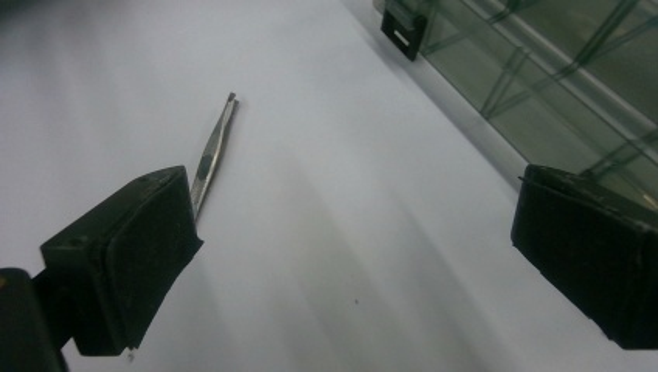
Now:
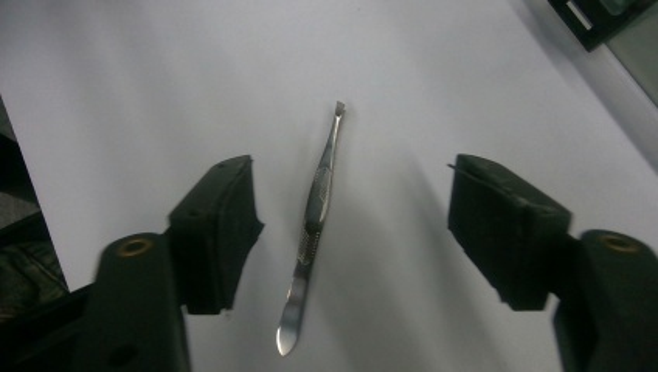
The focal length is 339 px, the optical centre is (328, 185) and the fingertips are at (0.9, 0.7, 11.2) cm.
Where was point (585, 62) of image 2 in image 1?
[414, 70]
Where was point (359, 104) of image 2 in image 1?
[249, 98]
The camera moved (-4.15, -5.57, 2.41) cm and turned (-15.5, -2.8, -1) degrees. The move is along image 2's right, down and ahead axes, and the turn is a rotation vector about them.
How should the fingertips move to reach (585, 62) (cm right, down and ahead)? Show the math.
Same point in image 1: (414, 70)
Lens distortion: small
With the camera's turn undone = (414, 70) rotated by (15.5, 2.8, 1) degrees = (449, -47)
Shift in x = 449 - 585 = -136 px
Pixels from centre = 449 - 328 = 121 px
Depth = (focal length * move right - pixels from centre * move ahead) / shift = (339 * (-4.15) - 121 * 2.41) / (-136) = (-1406.85 - 291.61) / (-136) = -1698.46 / (-136) = 12.5 cm
Right of the camera = (x - centre x) * depth / focal length = (585 - 328) * 12.5 / 339 = 9.5 cm
Down from the camera = (y - centre y) * depth / focal length = (62 - 185) * 12.5 / 339 = -4.5 cm
From the fingertips = (right, down, depth) - fingertips = (9.5, -4.5, 12.5) - (0.9, 0.7, 11.2) = (8.6, -5.2, 1.3) cm
If I closed now, would that point be between the fingertips? no
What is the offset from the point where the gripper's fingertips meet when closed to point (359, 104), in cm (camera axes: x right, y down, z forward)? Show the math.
Same point in image 1: (249, 98)
Lens distortion: small
With the camera's turn undone = (249, 98) rotated by (15.5, 2.8, 1) degrees = (261, -10)
Shift in y = -10 - 104 = -114 px
Pixels from centre = -10 - 185 = -195 px
Depth = (focal length * move down - pixels from centre * move ahead) / shift = (339 * (-5.57) - (-195) * 2.41) / (-114) = (-1888.23 - (-469.95)) / (-114) = -1418.28 / (-114) = 12.4 cm
Right of the camera = (x - centre x) * depth / focal length = (359 - 328) * 12.4 / 339 = 1.1 cm
Down from the camera = (y - centre y) * depth / focal length = (104 - 185) * 12.4 / 339 = -3.0 cm
From the fingertips = (right, down, depth) - fingertips = (1.1, -3.0, 12.4) - (0.9, 0.7, 11.2) = (0.2, -3.7, 1.2) cm
If I closed now, would that point be between the fingertips? no
